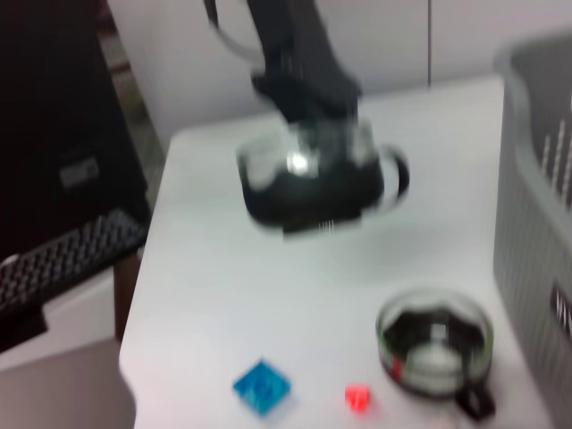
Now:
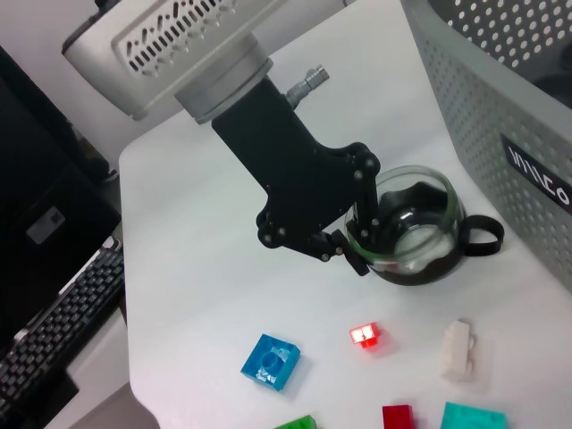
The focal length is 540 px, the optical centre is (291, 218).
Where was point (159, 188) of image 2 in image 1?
[202, 180]
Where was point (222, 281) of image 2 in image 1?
[236, 293]
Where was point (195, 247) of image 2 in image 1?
[220, 250]
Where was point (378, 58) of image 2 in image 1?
[444, 145]
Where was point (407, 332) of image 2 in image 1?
[395, 412]
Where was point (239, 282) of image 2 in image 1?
[252, 301]
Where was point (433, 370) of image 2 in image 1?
out of view
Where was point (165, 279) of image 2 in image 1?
[183, 269]
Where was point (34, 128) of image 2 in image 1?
[107, 79]
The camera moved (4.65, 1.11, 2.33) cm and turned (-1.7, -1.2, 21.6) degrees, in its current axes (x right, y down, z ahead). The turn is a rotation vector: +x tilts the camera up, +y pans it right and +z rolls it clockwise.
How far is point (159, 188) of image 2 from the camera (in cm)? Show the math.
In image 1: (202, 180)
Lens distortion: small
Without the rotation = (202, 180) rotated by (1.7, 1.2, -21.6) degrees = (202, 198)
Shift in x = 202 - 159 = 43 px
Pixels from centre = 202 - 291 = -89 px
Depth = (focal length * move right - pixels from centre * move ahead) / shift = (540 * 4.65 - (-89) * 2.33) / 43 = (2511 - (-207.37)) / 43 = 2718.37 / 43 = 63.2 cm
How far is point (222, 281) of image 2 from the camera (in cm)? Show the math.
In image 1: (236, 293)
Lens distortion: small
Without the rotation = (236, 293) rotated by (1.7, 1.2, -21.6) degrees = (276, 290)
Shift in x = 276 - 222 = 54 px
Pixels from centre = 276 - 291 = -15 px
Depth = (focal length * move right - pixels from centre * move ahead) / shift = (540 * 4.65 - (-15) * 2.33) / 54 = (2511 - (-34.95)) / 54 = 2545.95 / 54 = 47.1 cm
